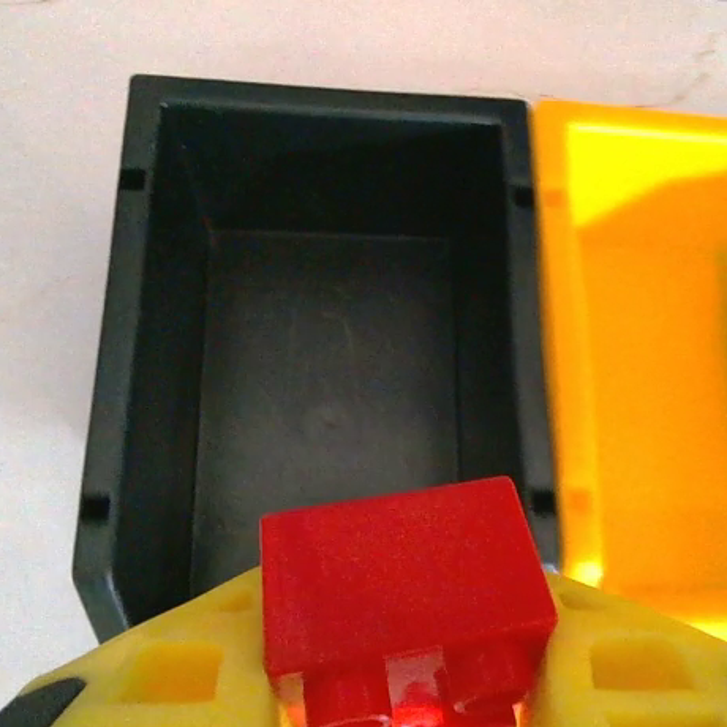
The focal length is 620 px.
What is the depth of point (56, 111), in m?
0.258
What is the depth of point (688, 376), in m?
0.258
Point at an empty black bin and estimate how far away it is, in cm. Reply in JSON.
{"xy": [109, 395], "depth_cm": 15.7}
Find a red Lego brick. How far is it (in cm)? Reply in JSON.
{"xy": [405, 593], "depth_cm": 6.8}
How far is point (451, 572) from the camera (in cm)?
6.9
